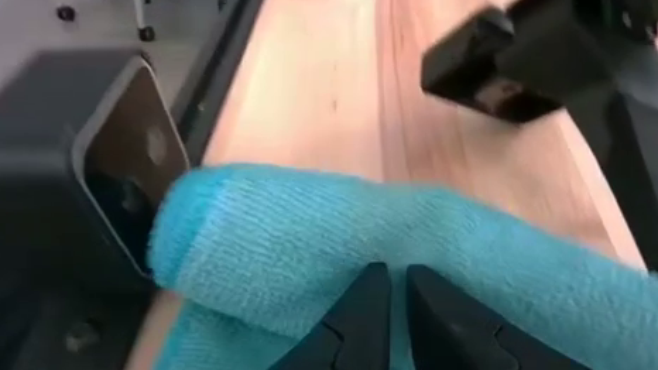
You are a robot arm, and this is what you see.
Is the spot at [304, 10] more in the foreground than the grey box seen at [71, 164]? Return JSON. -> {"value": false}
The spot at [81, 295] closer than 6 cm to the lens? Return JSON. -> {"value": false}
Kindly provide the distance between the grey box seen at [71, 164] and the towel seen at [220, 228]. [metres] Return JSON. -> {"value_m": 0.032}
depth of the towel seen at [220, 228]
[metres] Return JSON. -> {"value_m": 0.106}
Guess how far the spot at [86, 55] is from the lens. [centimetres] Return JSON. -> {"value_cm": 11.4}
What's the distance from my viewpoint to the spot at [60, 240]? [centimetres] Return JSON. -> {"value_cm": 10.2}
